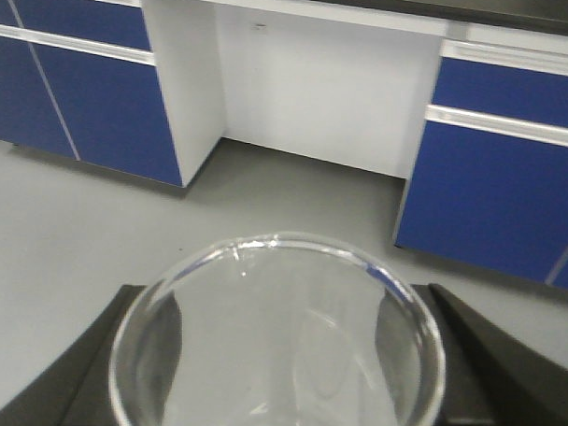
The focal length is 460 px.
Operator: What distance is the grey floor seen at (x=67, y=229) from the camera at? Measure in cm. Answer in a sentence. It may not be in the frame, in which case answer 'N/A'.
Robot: The grey floor seen at (x=67, y=229) sits about 143 centimetres away.
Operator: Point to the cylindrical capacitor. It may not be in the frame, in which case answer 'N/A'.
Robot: N/A
